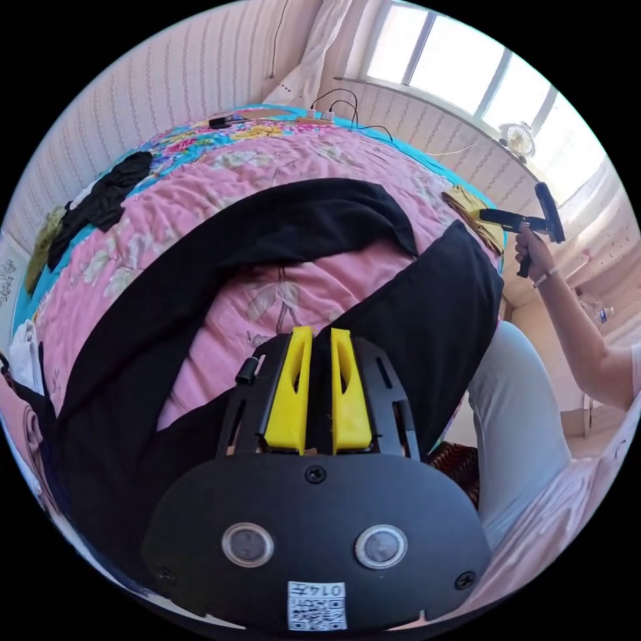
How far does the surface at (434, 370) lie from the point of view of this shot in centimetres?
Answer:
23.2 centimetres.
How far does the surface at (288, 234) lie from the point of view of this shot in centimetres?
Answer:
25.8 centimetres.
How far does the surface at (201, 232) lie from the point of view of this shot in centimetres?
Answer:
24.0 centimetres.
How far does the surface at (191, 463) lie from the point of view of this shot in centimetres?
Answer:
15.0 centimetres.
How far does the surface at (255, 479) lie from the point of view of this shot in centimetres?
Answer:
4.3 centimetres.
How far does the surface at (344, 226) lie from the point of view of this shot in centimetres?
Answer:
27.7 centimetres.
